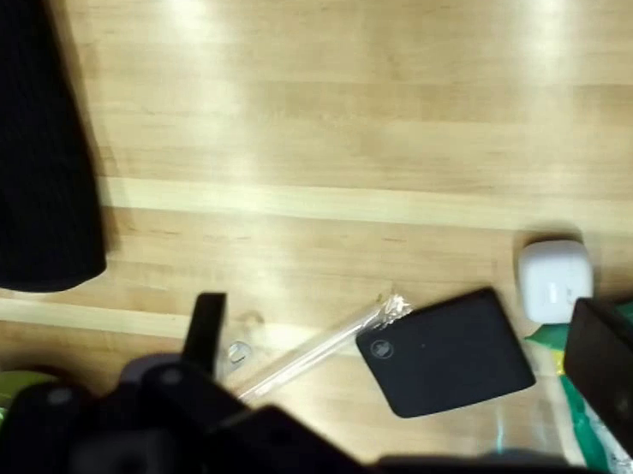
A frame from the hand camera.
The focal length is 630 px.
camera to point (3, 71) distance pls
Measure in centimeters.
44 cm or so.
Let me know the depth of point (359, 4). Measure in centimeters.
Looks like 40 cm.
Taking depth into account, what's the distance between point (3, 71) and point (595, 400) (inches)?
That's roughly 17 in.
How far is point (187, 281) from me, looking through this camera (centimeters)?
It's roughly 53 cm from the lens.
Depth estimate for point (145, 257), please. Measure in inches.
21 in from the camera.
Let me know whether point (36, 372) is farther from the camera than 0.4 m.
Yep
